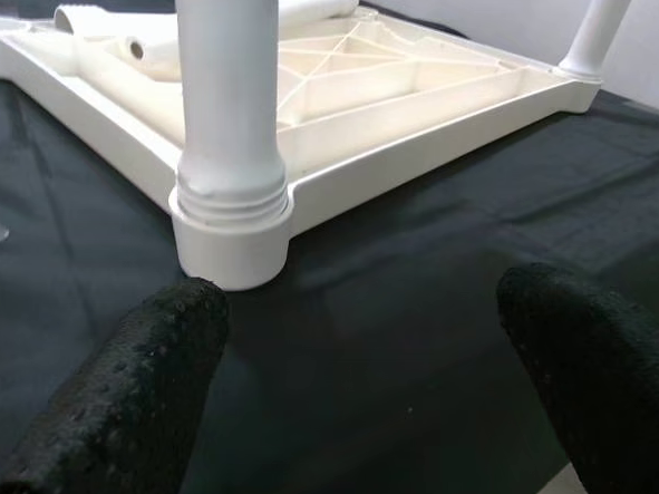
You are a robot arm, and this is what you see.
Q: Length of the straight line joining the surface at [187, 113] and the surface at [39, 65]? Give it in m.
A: About 0.219 meters
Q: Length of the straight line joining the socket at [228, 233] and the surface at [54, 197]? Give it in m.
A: About 0.141 meters
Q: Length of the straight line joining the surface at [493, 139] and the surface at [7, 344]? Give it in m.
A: About 0.354 meters
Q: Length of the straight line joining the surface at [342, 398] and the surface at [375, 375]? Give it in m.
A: About 0.018 meters
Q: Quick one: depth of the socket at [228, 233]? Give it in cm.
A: About 18.4 centimeters
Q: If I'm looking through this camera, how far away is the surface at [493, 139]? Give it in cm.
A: About 37.6 centimeters
